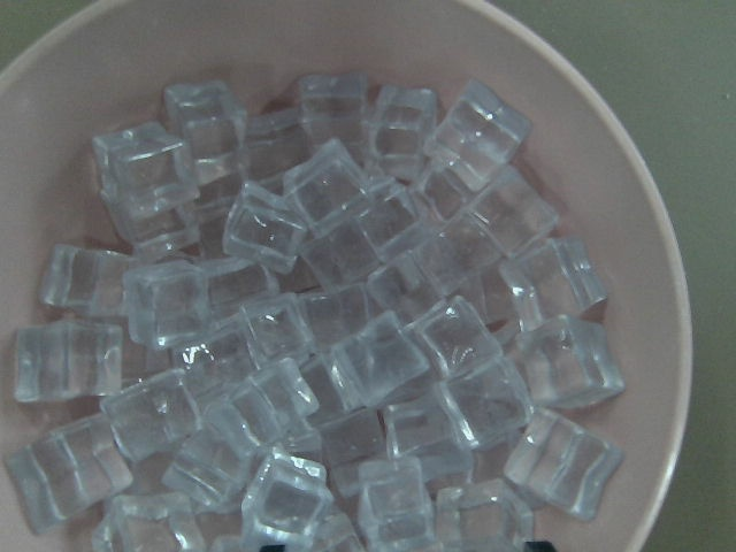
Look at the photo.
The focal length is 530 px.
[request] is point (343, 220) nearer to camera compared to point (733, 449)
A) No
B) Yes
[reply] B)
